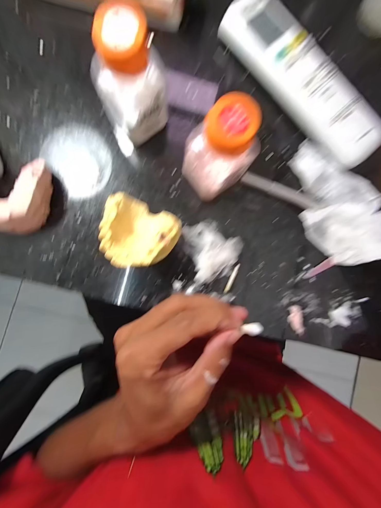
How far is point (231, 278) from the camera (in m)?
0.18
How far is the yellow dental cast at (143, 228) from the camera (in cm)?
16.3
